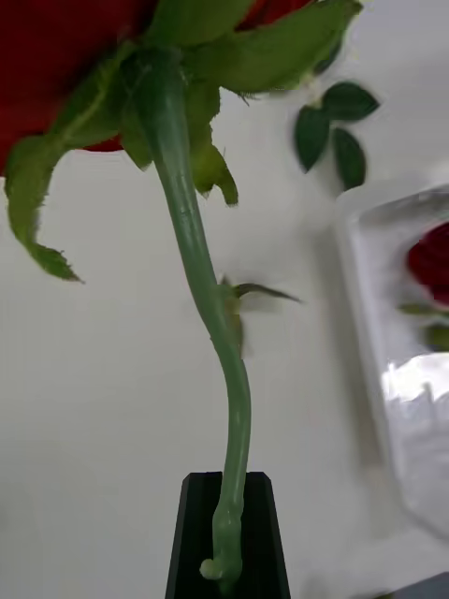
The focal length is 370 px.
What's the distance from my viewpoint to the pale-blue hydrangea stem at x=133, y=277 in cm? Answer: pale-blue hydrangea stem not visible
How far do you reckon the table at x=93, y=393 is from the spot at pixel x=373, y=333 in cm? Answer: approx. 27.9 cm
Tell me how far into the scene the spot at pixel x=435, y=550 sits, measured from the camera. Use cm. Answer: approx. 47.1 cm
